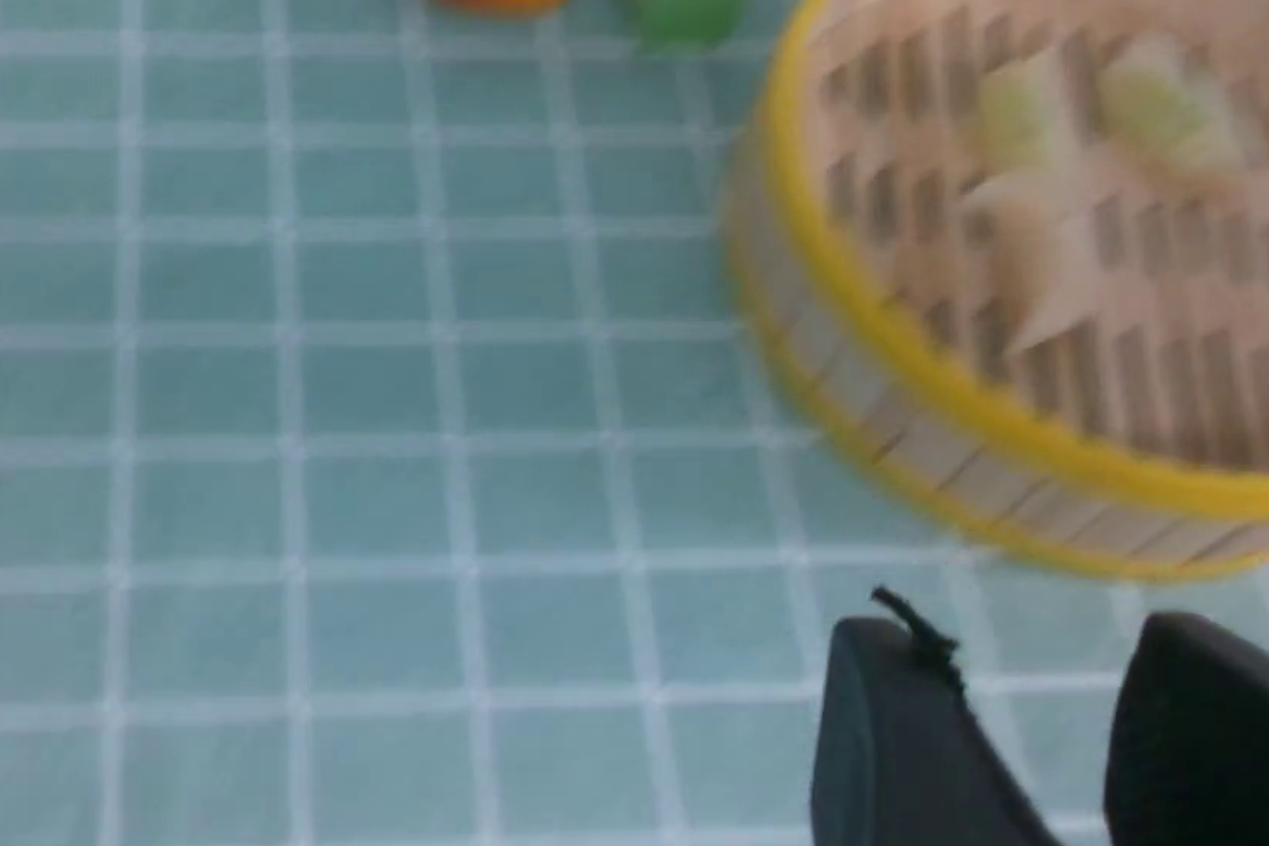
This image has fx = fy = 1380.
Can you estimate how long the whitish dumpling seen at (1170, 117) is? Roughly is fine. Say it as you would aloud.
fifty-four millimetres

